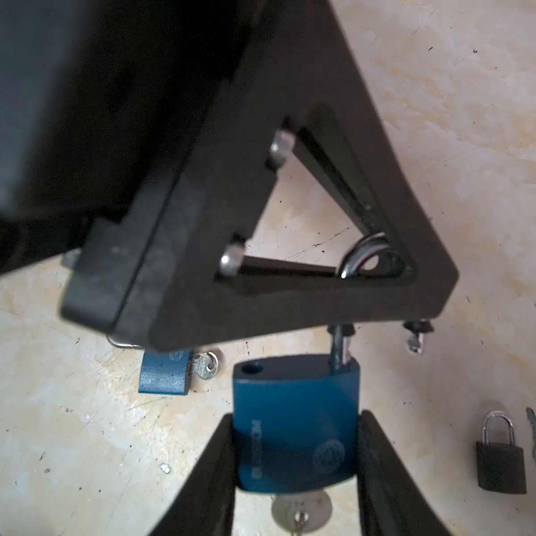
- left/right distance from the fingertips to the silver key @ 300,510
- Right by 0.4 cm
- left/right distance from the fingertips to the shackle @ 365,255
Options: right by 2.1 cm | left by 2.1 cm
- right by 2.1 cm
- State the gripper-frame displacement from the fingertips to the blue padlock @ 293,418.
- Right by 0.1 cm, then up by 1.3 cm, then back by 0.5 cm
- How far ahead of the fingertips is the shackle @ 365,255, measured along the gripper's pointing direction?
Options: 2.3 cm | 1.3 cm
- 1.3 cm
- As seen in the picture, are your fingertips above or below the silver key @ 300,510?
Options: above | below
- above
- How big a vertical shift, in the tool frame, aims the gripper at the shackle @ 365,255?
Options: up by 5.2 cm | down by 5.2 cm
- up by 5.2 cm
